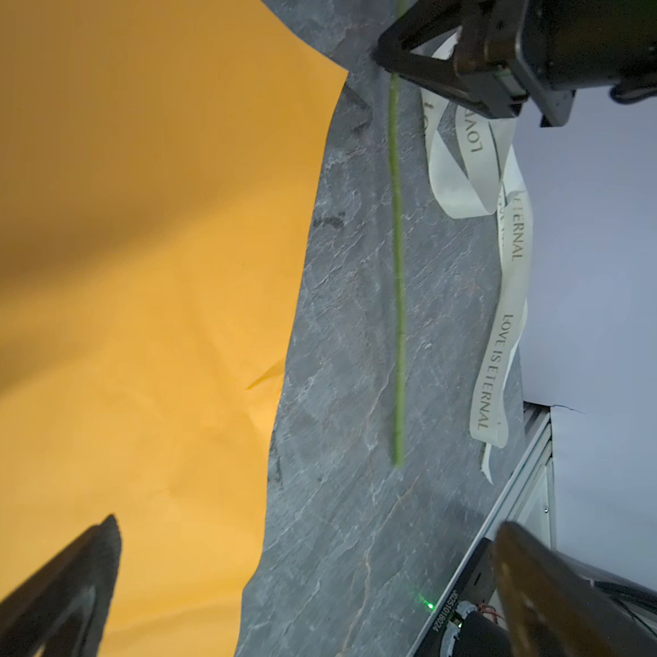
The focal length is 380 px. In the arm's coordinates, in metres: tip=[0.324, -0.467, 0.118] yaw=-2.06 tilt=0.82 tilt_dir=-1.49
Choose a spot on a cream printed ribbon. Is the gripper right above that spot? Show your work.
Cream printed ribbon: pixel (503, 326)
Spot straight below the gripper: (146, 449)
Gap right in the picture ≈ 0.347 m
Gap up in the picture ≈ 0.038 m
Picture right, in the arm's axes = (cos(yaw), sin(yaw)) = (cos(-2.06), sin(-2.06)) = (-0.470, -0.883)
Picture up, in the arm's axes = (-sin(yaw), cos(yaw)) = (0.883, -0.470)
Move = gap right × picture right + gap up × picture up = 0.347 × (-0.470, -0.883) + 0.038 × (0.883, -0.470) = (-0.130, -0.324) m
Goal = tip + move = (0.324, -0.467) + (-0.130, -0.324) = (0.194, -0.791) m
Distance to move = √((-0.130)² + (-0.324)²) = 0.349 m
Lined up (within 0.02 m)? 0.349 ≥ 0.02, so no
